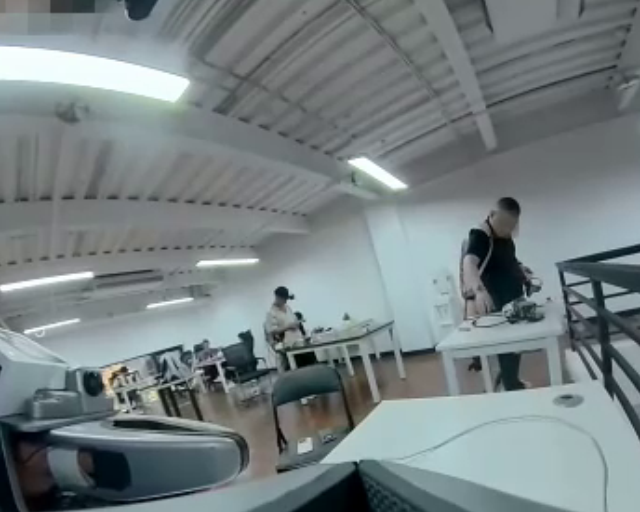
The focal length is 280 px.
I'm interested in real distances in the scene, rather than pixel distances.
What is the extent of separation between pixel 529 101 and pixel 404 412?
3854 millimetres

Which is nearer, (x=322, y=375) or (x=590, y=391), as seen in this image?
(x=590, y=391)

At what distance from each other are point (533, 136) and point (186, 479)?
4289 millimetres

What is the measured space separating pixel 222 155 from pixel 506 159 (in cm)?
332.3

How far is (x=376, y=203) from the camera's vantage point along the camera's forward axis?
434.2cm

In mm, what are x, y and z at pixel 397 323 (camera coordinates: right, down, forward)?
(1156, 986, 4017)

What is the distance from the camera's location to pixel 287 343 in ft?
11.26

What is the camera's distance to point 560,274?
1.96m

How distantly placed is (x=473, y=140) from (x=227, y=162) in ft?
10.27

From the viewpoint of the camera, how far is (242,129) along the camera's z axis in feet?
8.29

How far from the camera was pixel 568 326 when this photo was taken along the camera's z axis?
6.243 feet

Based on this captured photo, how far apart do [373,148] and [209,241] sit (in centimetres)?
332.9

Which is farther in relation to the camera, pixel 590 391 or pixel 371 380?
pixel 371 380

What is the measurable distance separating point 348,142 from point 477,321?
2574 millimetres

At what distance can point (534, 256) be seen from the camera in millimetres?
2912

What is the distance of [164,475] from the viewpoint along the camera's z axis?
0.10 meters

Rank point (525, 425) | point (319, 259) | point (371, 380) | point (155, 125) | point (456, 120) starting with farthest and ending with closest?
1. point (319, 259)
2. point (456, 120)
3. point (371, 380)
4. point (155, 125)
5. point (525, 425)

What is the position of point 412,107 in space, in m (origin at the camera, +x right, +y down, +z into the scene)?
(0.915, -1.614, 2.835)

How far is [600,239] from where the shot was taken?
2.38 m

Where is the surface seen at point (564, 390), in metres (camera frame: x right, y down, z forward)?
(0.551, 0.276, 0.437)

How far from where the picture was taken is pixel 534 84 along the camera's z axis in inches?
96.66

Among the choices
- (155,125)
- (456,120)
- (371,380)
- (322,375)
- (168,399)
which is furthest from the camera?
(168,399)

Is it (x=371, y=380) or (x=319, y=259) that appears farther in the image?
(x=319, y=259)
